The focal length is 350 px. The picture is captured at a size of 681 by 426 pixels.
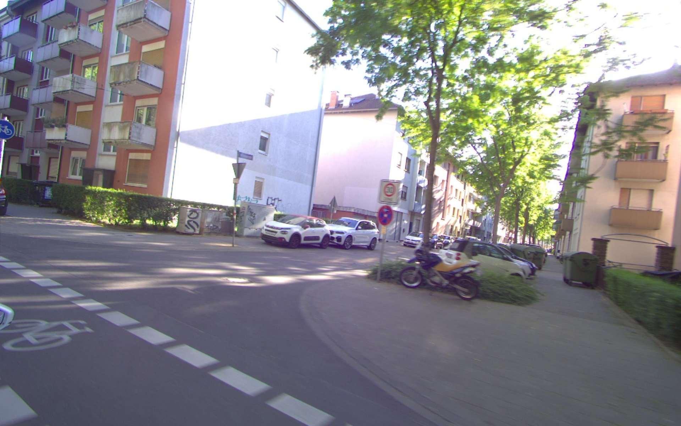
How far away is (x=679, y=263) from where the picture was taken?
14.5 m

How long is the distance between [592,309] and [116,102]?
25658mm

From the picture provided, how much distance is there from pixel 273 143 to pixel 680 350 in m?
20.9

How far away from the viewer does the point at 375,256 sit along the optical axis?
1913cm

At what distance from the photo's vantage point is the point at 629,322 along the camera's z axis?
812 centimetres

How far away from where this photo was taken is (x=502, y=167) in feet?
88.8

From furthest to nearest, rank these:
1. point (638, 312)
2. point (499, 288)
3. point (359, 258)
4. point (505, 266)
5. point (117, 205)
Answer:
point (359, 258), point (117, 205), point (505, 266), point (499, 288), point (638, 312)

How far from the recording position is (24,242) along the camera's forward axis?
8.53 metres

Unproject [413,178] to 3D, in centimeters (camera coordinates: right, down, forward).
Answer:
(754, -452, 3720)

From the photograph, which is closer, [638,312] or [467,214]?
[638,312]

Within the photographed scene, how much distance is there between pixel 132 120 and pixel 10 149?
15.9 m

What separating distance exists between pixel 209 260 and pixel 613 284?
12.1 metres

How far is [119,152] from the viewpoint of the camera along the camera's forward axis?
18.9 m

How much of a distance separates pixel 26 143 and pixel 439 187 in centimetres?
4063

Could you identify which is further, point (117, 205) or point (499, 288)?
point (117, 205)

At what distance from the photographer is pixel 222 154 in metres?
19.4

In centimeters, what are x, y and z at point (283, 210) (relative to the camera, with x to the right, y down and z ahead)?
(-407, -79, 2434)

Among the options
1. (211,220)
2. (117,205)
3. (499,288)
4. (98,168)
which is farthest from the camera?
(98,168)

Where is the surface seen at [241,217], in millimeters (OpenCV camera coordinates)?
(-4963, -239, 17161)

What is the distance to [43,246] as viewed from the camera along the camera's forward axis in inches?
332

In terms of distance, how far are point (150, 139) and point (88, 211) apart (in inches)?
172

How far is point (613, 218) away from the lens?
843 inches

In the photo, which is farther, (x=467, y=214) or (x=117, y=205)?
(x=467, y=214)
